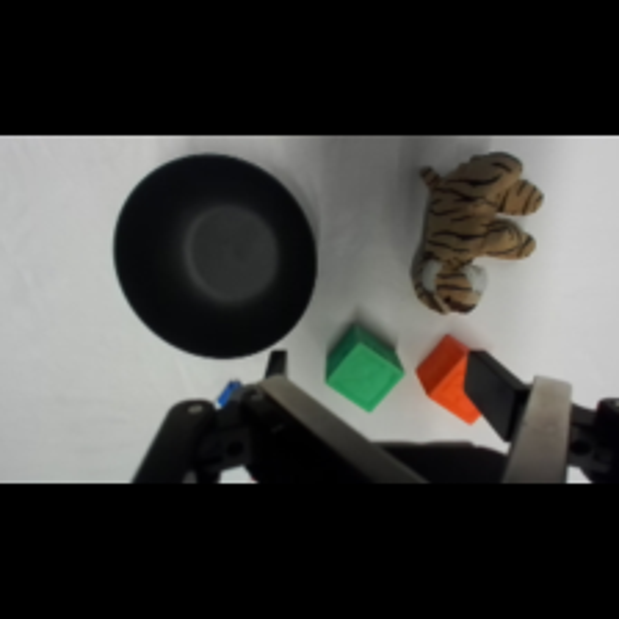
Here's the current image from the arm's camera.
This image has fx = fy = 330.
Please identify which of the spot at (95, 396) and the spot at (346, 266) is nearest the camera. -> the spot at (346, 266)
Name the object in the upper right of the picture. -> It is a striped toy tiger.
I'd like the distance from the camera to the tiger at (471, 227). -> 26.1 cm
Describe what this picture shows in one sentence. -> A black bowl, a striped toy tiger, a green block and an orange-red block sit on a white surface, with a small blue object partly hidden behind the gripper at the bottom.
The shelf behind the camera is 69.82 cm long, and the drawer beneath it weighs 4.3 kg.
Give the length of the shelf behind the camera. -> The shelf behind the camera is 69.82 cm long.
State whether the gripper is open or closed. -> The gripper is open.
